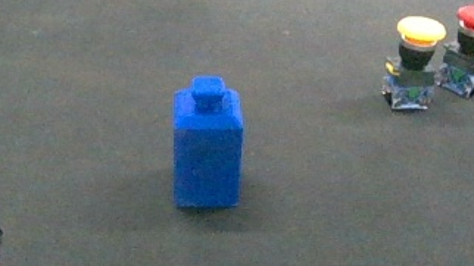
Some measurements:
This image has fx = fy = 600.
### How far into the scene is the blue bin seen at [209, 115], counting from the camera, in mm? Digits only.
389

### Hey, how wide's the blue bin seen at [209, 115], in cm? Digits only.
4.4

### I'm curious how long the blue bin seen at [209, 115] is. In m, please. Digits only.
0.094

